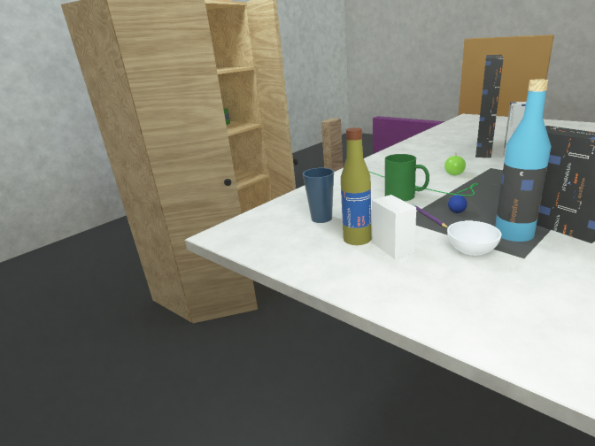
Report the depth value at the mug at (403, 176).
(a) 0.62 m (b) 0.94 m
=> b
How far is the point at (329, 183) to the mug at (403, 176)?
(a) 0.14 m (b) 0.21 m (c) 0.10 m
=> b
Tell me if the bottle at (356, 192) is nearer to the camera than 0.4 m.
(a) Yes (b) No
=> b
Between the point at (193, 93) and the point at (382, 236), what's closest to the camera?
(a) the point at (193, 93) (b) the point at (382, 236)
=> b
Is distance camera to the point at (86, 28) smaller than 0.57 m?
(a) No (b) Yes
=> a
I want to know how far the bottle at (356, 192) is from the point at (208, 92).
(a) 4.09 m (b) 1.41 m (c) 2.40 m (d) 0.83 m
=> d
camera distance: the point at (221, 411) less than the point at (329, 183)?
(a) Yes (b) No
=> b
Guess how far the point at (158, 119) is from the lens.
(a) 1.36 m (b) 2.73 m
=> a
